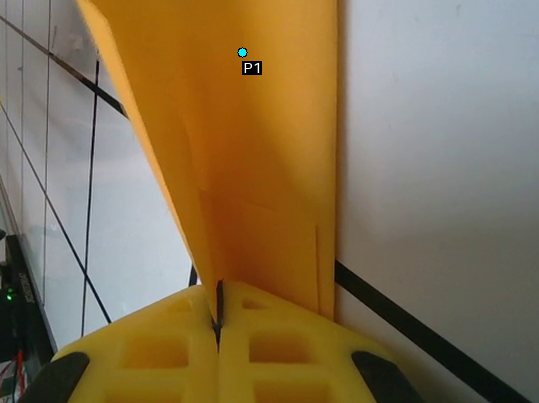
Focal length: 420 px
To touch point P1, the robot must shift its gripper 0 inches to the right, 2 inches up and 1 inch forward.
